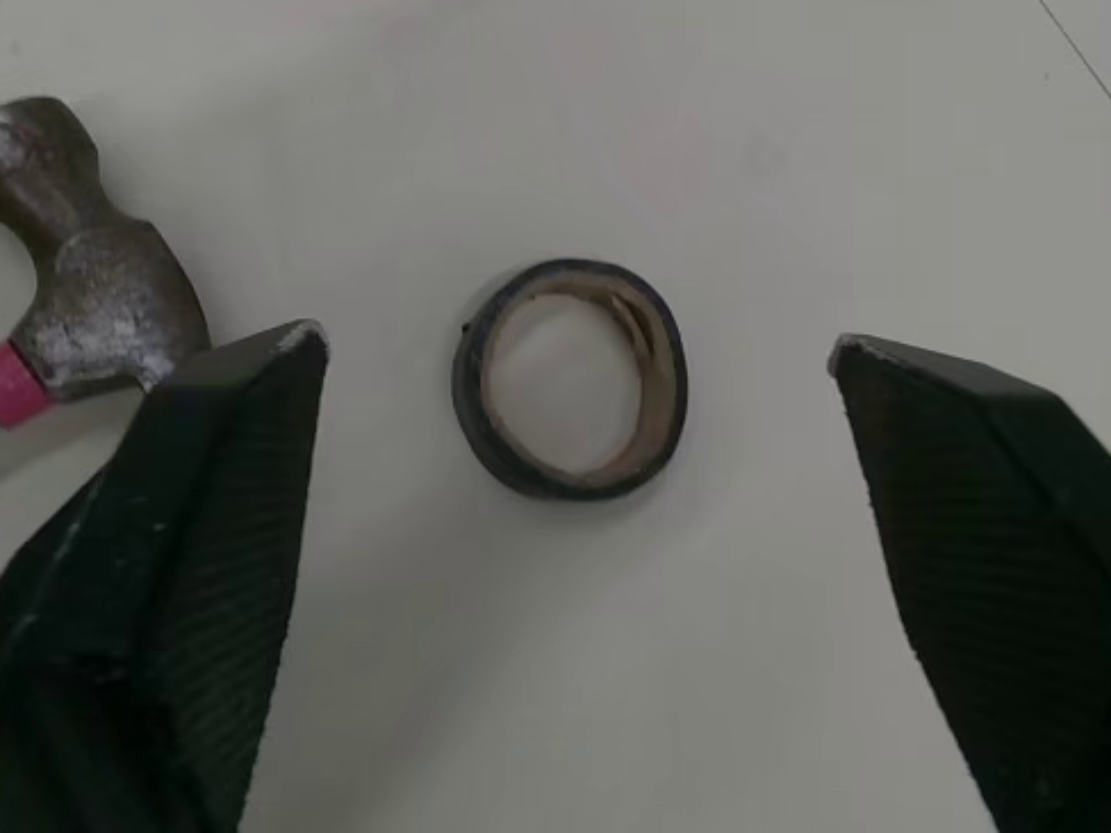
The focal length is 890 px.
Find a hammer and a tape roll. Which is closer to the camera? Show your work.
Hammer: at (62, 301), depth ~ 13.0 cm
Tape roll: at (652, 378), depth ~ 16.2 cm
Comparison: 13.0 < 16.2
Closer: hammer
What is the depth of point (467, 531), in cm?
14.9
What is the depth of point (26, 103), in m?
0.133
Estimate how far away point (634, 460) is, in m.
0.155
